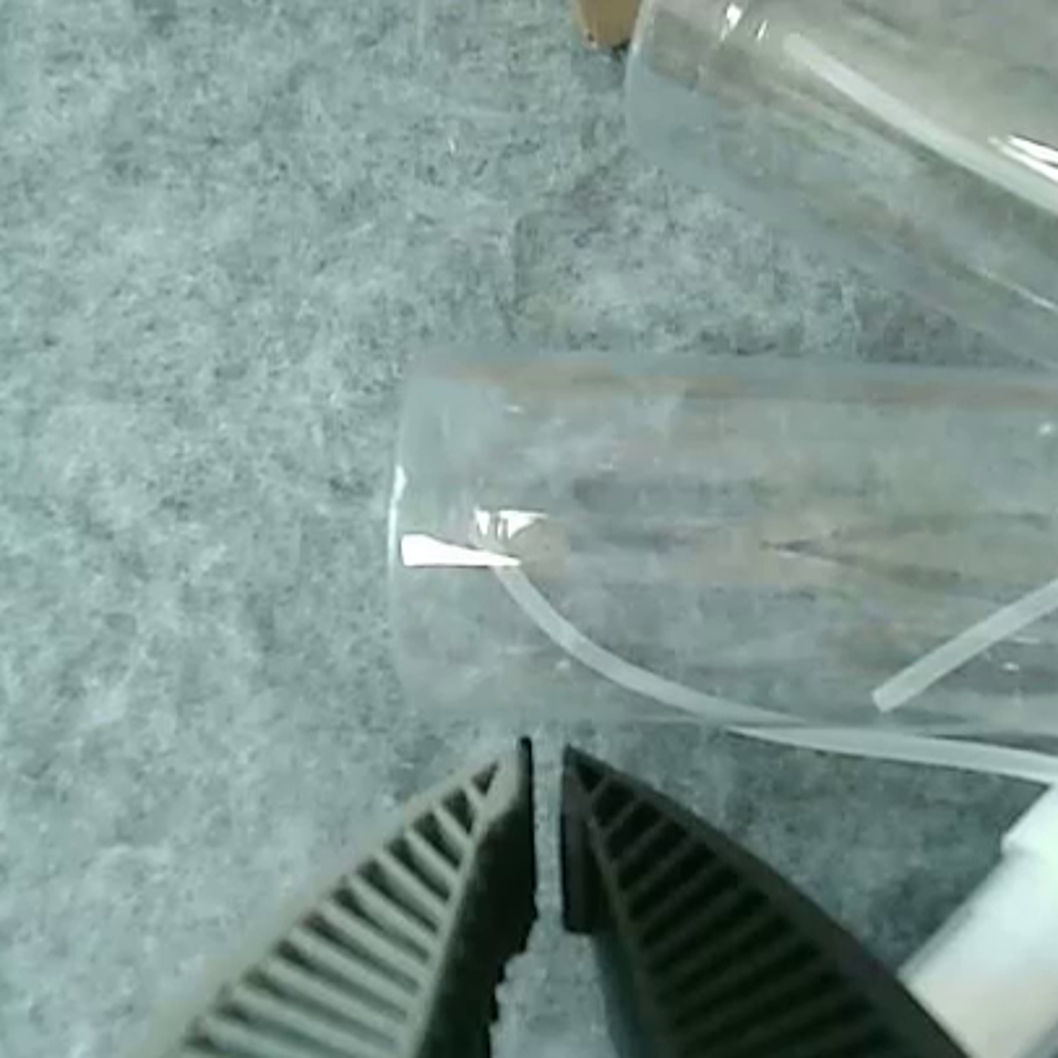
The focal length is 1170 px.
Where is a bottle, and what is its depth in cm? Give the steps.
Position in the image: (663, 535)
Endpoints: (901, 724), (915, 367)
Apparent size = √((915 − 901)² + (724 − 367)²) = 357 px
Real size ≈ 4.7 cm
Depth = focal length × real size ÷ apparent size = 1170 × 4.7 ÷ 357 = 15.4 cm
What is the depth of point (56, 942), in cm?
16.2
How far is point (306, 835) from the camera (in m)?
0.161
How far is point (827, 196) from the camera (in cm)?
16.0
